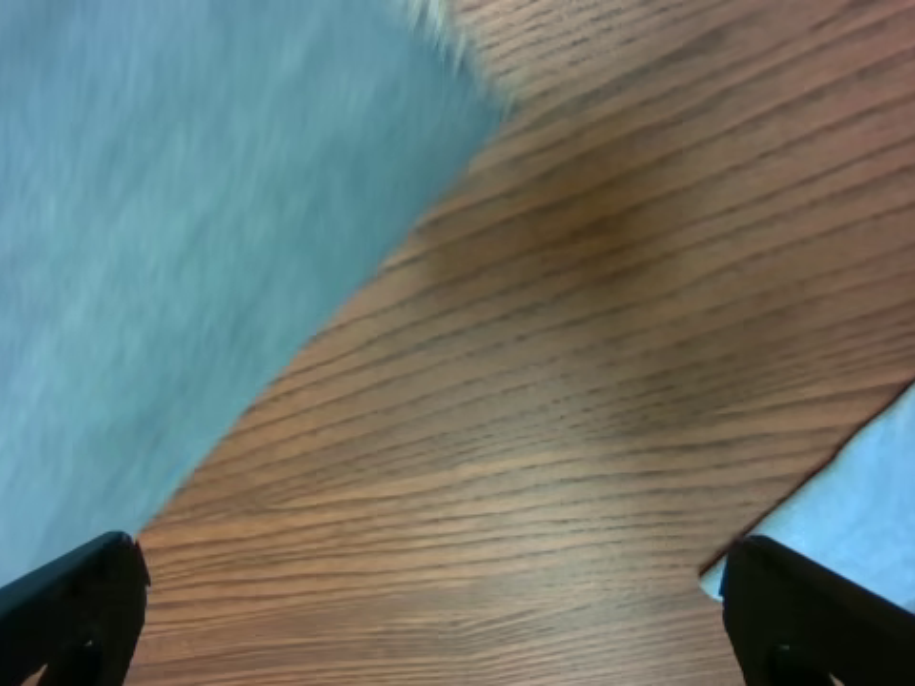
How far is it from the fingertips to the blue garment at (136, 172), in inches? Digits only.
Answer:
7.5
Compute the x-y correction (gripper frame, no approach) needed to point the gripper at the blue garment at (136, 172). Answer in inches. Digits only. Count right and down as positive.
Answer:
(-4.2, -1.3)
